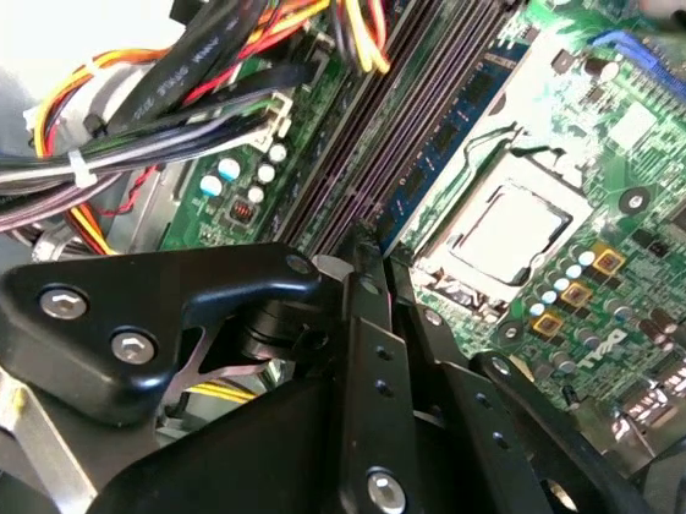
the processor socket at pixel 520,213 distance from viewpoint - 7 inches
